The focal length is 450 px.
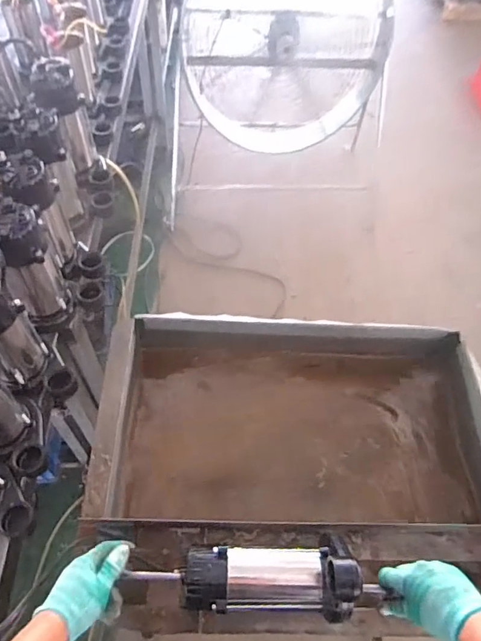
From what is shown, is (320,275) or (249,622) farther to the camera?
(320,275)

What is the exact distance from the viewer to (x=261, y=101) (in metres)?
2.19

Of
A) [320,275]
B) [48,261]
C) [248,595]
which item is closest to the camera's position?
[248,595]

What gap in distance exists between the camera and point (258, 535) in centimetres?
68.5

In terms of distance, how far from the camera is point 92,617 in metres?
0.49

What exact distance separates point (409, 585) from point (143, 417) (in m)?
0.57

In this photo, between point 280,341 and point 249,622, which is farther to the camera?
point 280,341

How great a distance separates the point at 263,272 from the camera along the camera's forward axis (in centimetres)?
219.1

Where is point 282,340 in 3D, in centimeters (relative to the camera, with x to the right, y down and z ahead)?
(9.4, 5.3, 104.0)

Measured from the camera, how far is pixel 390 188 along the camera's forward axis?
2403 mm

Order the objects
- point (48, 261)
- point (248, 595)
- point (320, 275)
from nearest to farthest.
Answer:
1. point (248, 595)
2. point (48, 261)
3. point (320, 275)

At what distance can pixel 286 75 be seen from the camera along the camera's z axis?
209.8 centimetres

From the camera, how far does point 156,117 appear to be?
233.4 centimetres

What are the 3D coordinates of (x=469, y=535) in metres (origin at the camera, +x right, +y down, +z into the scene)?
(0.376, 0.356, 0.709)

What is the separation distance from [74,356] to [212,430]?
349 mm

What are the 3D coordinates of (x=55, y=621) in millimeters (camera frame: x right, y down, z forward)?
(-213, 346, 467)

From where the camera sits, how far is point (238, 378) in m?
1.01

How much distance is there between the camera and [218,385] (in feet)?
3.26

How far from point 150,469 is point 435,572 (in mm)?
546

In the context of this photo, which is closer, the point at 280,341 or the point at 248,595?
the point at 248,595

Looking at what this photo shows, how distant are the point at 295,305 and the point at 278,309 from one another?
0.26m

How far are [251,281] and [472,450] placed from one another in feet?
4.52

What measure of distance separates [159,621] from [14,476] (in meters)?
0.33
